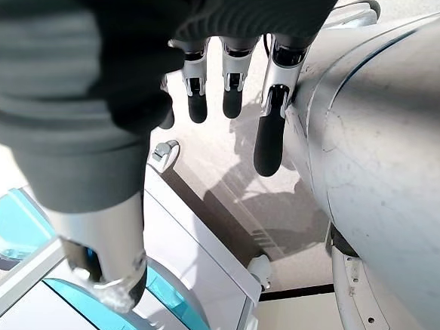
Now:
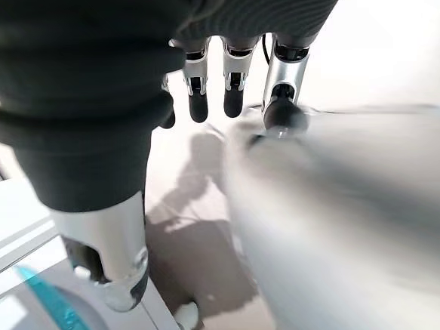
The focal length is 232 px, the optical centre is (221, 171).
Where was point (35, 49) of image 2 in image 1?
on the gripper
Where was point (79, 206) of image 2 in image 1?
on the gripper
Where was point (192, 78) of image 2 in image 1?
on the gripper
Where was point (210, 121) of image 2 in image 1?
hidden
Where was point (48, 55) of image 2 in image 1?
on the gripper
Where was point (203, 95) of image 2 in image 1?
on the gripper
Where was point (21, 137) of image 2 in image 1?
on the gripper
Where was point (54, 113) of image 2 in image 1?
on the gripper
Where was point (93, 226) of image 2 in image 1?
on the gripper
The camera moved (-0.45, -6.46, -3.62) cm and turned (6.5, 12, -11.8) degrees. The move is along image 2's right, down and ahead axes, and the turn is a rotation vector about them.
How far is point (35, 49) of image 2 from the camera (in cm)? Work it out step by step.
Match in image 1: it moves with the camera, so can't triangulate
Estimated depth ≈ 3.8 cm
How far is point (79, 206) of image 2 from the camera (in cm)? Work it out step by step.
Match in image 1: it moves with the camera, so can't triangulate
Estimated depth ≈ 5.7 cm
